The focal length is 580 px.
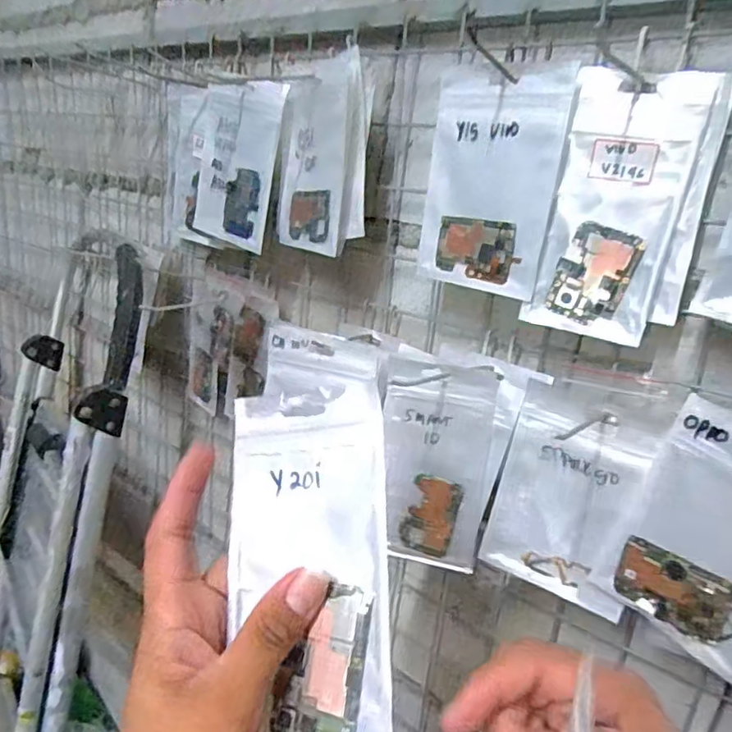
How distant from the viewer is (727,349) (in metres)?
0.391

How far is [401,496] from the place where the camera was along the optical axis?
46.8 centimetres

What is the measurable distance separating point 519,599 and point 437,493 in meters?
0.151

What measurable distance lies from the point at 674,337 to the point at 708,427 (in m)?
0.086

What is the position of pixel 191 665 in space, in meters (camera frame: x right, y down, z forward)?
(-0.073, 0.125, 0.241)

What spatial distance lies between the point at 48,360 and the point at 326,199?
0.636 m

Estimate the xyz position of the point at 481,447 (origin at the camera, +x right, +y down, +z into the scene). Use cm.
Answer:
(8.8, 6.3, 44.3)

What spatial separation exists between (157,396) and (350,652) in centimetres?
66.9

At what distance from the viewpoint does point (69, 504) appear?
64.3 cm

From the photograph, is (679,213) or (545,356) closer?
(679,213)

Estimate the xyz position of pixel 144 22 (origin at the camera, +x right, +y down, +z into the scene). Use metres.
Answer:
(-0.274, -0.425, 0.715)

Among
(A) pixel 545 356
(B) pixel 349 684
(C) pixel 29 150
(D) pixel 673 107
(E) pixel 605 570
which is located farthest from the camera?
(C) pixel 29 150

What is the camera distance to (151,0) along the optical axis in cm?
71.4

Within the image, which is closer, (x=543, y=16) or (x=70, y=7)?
(x=543, y=16)

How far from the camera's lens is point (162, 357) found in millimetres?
817

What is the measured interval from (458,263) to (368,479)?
226mm

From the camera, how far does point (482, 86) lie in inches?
15.94

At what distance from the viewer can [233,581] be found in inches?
10.92

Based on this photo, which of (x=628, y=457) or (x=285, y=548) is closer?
(x=285, y=548)

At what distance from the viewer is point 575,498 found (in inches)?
16.30

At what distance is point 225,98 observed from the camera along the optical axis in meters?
0.549

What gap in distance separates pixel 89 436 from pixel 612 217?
0.568 m

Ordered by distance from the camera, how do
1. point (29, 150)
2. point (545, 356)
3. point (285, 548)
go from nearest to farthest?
point (285, 548) → point (545, 356) → point (29, 150)
